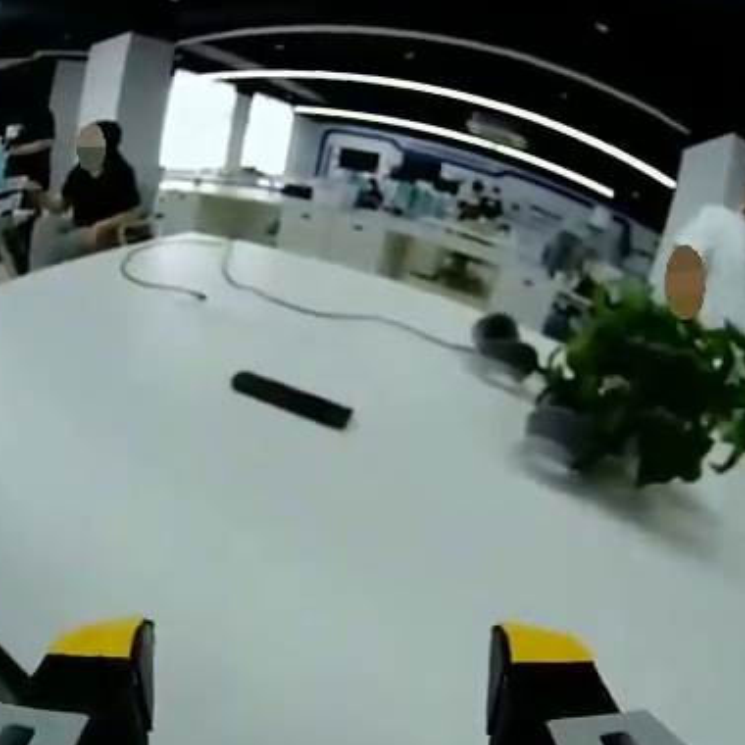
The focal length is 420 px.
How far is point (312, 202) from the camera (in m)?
2.584
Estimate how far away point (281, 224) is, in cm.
269.0
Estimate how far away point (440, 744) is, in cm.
20.2
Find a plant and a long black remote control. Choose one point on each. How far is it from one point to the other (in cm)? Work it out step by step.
Plant: at (661, 385), depth ≈ 38.6 cm
Long black remote control: at (297, 400), depth ≈ 49.5 cm
Gap across the image ≈ 45.5 cm
Depth gap = 49.5 − 38.6 = 10.9 cm
Distance = √(gap across the image² + depth gap²) = √(45.5² + 10.9²) = 46.8 cm
